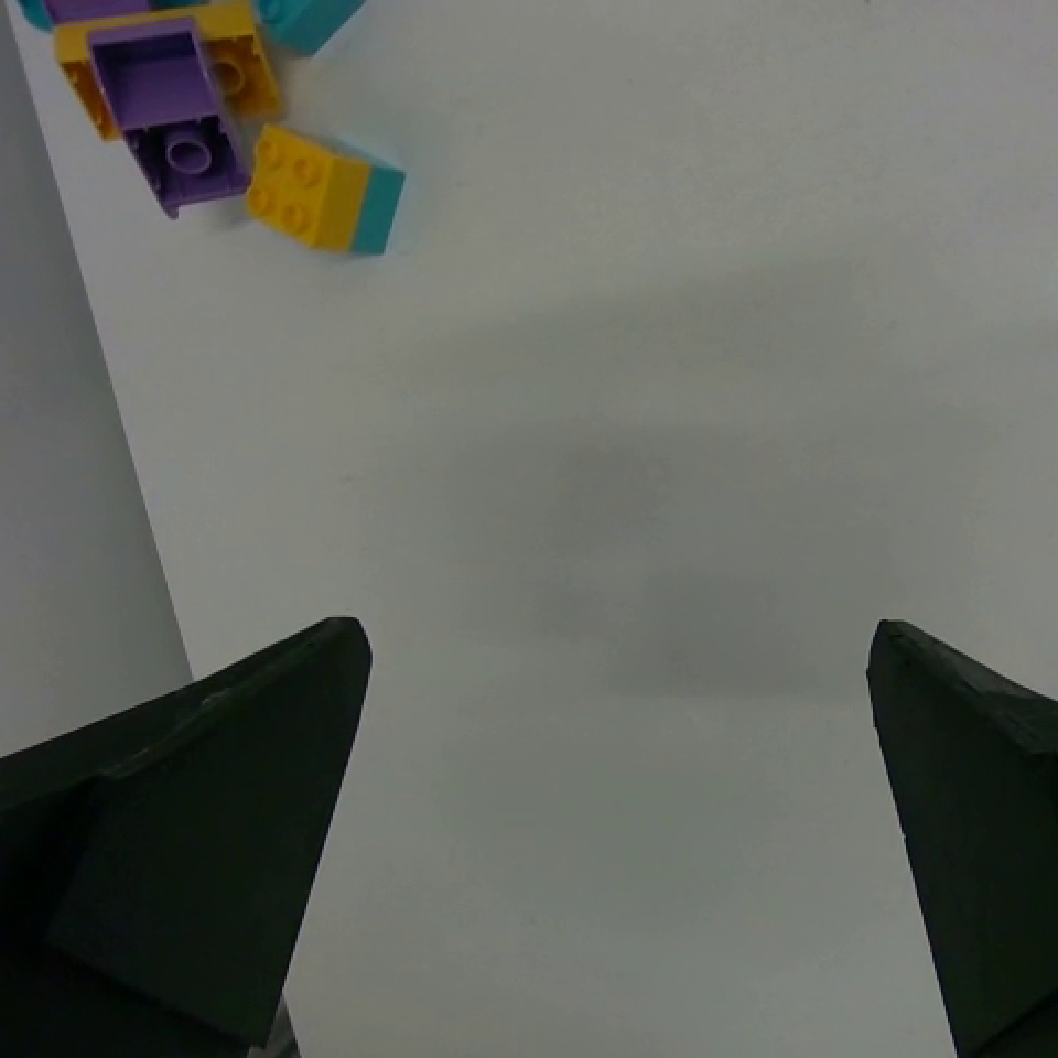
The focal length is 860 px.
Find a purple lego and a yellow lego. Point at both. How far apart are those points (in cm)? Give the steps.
Purple lego: pixel (159, 87), depth: about 26.7 cm
Yellow lego: pixel (311, 188), depth: about 28.5 cm
Offset across the image: about 4.8 cm
Depth offset = 28.5 - 26.7 = 1.8 cm
Total distance = sqrt(offset across the image^2 + depth offset^2) = sqrt(4.8^2 + 1.8^2) = 5.1 cm
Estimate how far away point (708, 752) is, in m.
0.321
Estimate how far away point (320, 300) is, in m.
0.341
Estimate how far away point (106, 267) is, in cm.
38.3
